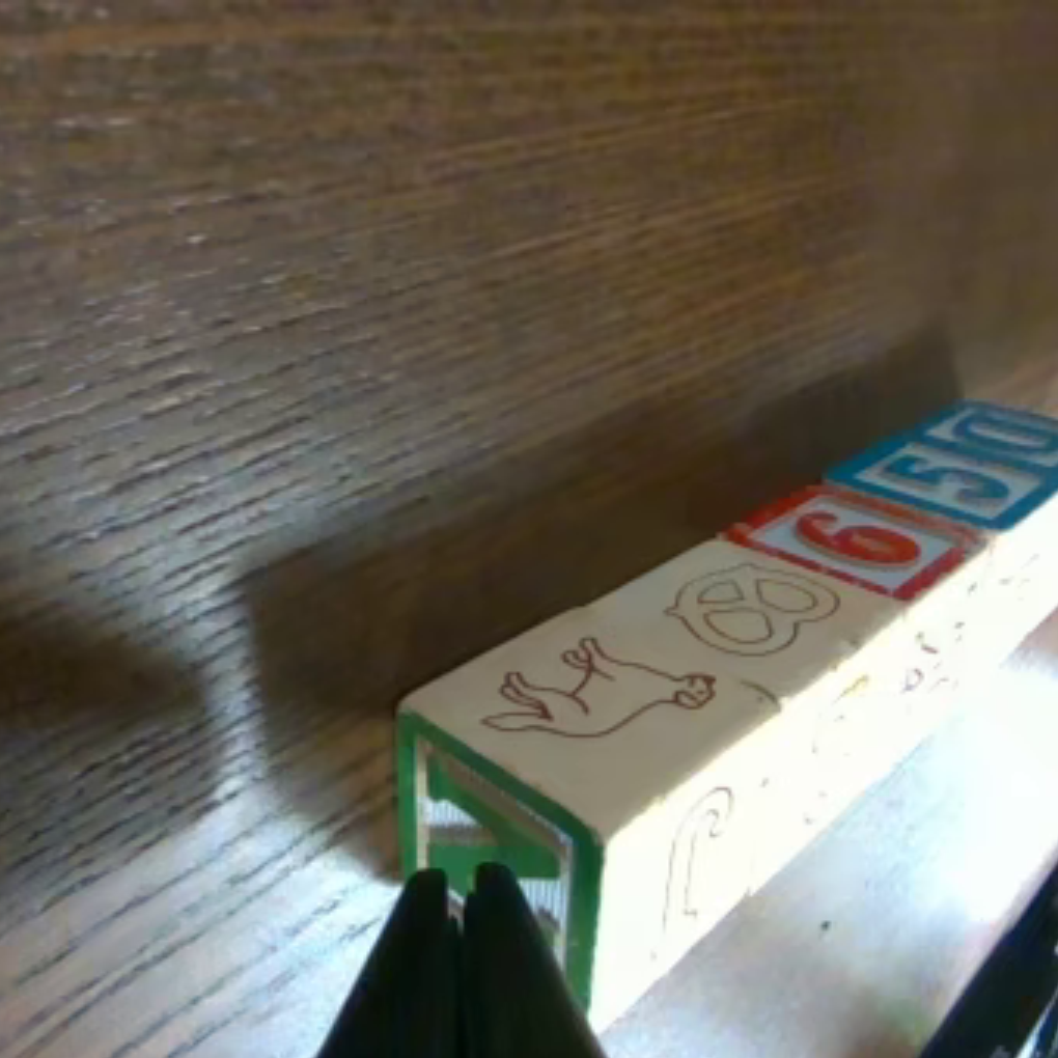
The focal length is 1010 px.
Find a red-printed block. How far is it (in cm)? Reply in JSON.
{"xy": [835, 530], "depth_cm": 15.0}
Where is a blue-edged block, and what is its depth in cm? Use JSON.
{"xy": [1050, 446], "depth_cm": 18.3}
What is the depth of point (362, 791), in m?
0.113
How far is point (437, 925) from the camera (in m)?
0.079
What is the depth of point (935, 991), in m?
0.404
